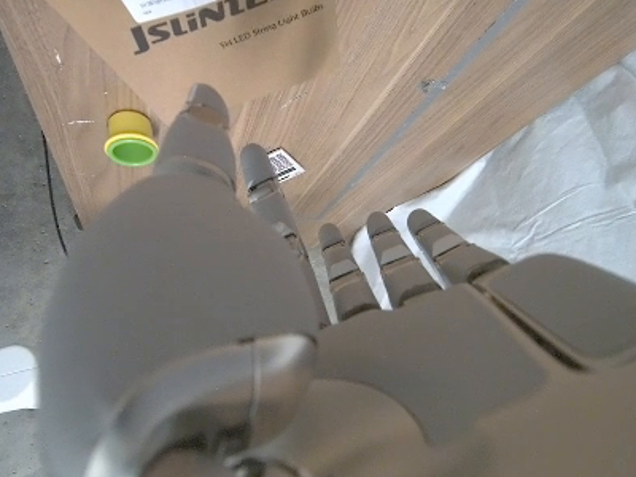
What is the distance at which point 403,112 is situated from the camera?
51.2cm

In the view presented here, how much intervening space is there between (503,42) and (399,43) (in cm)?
13.8

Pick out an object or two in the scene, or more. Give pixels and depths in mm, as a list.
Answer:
- cardboard box [218, 16]: 203 mm

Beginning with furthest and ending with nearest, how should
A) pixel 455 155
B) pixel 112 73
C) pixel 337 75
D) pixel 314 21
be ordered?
pixel 455 155
pixel 337 75
pixel 112 73
pixel 314 21

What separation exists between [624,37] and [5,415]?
3.808 feet

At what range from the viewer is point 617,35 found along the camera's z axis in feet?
1.573

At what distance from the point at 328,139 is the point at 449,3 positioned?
217mm

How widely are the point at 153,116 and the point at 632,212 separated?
2.189ft

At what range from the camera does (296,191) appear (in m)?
0.666

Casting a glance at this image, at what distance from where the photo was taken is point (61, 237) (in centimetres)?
77.3

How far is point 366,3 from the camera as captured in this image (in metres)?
0.331

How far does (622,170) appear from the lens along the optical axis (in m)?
0.547

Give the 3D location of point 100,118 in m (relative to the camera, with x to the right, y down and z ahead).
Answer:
(-0.238, -0.121, 0.371)

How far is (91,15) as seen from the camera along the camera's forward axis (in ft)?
0.609

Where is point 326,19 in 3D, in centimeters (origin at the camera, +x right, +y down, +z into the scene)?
(0.5, -13.0, 22.9)

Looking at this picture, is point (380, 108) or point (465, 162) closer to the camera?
point (380, 108)

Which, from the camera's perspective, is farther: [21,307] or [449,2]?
[21,307]

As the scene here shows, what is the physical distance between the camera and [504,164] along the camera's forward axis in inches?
27.70
